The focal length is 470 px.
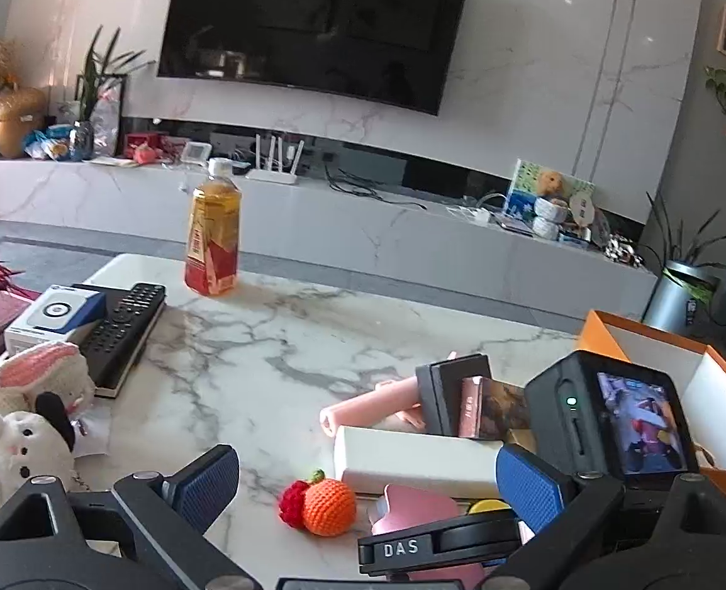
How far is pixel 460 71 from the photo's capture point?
1.79m

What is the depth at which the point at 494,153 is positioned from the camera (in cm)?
192.9

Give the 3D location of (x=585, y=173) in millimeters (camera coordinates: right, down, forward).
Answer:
(1009, -573, 1938)

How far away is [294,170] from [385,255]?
0.52m

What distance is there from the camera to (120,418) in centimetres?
36.7

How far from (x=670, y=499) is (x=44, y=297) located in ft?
1.80

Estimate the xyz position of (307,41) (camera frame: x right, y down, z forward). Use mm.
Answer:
(-223, -1019, 1683)

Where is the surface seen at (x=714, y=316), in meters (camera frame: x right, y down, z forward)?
(2.049, 0.071, 2.186)

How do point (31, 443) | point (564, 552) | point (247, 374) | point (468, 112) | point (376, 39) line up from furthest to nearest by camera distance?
point (468, 112), point (376, 39), point (247, 374), point (31, 443), point (564, 552)

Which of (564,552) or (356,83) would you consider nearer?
(564,552)

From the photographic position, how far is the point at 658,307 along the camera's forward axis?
174.5 centimetres

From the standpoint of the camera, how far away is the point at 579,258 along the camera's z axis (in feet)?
6.06

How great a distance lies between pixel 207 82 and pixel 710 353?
6.580 feet

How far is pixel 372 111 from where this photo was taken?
1.87 metres

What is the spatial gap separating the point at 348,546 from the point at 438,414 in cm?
15.5

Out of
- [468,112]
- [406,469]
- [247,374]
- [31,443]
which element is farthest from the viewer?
[468,112]

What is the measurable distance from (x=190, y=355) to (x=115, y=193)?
162.0cm

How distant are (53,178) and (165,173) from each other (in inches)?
23.02

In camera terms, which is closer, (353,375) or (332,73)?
(353,375)

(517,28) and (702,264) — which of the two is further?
(702,264)

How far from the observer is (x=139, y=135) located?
73.19 inches

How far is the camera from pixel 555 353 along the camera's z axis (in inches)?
25.88

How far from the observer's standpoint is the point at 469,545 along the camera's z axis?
16.7 cm
